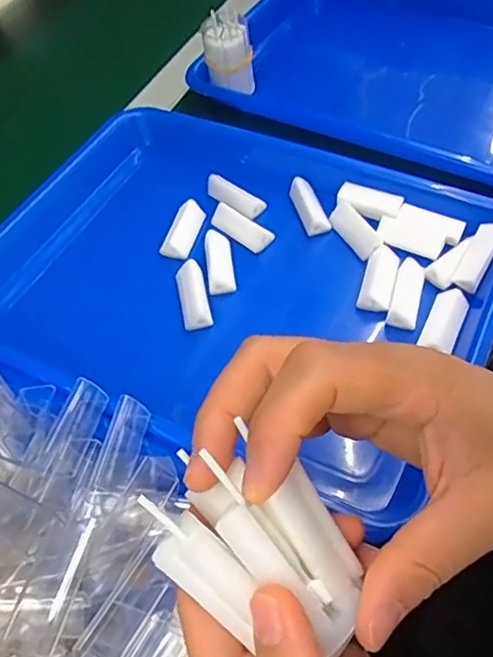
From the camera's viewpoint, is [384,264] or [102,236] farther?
[102,236]

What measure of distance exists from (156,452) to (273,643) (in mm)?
162

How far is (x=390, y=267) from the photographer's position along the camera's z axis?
38.6cm

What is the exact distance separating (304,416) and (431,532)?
0.060 m

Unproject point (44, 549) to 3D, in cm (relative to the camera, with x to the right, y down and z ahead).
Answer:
(-9.3, 10.2, 27.8)

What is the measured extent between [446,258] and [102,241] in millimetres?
254

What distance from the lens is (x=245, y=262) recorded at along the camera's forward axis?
413 millimetres

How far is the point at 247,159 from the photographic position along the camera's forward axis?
17.96 inches

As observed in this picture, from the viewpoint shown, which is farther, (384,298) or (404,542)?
(384,298)

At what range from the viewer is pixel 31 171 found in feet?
7.574

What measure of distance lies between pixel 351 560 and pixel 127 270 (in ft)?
0.947

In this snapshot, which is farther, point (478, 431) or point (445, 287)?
point (445, 287)

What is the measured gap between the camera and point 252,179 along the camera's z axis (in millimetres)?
451

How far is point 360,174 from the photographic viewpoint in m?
0.430

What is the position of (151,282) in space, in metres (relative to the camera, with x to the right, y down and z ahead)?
(-0.066, -0.032, 0.413)

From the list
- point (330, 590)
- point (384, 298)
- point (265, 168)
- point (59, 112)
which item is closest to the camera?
point (330, 590)

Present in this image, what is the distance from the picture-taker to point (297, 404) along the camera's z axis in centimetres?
16.1

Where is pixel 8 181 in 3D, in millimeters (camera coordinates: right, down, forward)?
(-916, -568, 2287)

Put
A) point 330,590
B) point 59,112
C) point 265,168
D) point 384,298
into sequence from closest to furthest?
point 330,590, point 384,298, point 265,168, point 59,112

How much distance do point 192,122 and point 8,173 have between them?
6.668 feet

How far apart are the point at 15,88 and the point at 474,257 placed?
2.070m

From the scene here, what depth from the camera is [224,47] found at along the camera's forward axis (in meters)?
0.481

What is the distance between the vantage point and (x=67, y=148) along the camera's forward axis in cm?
227.9
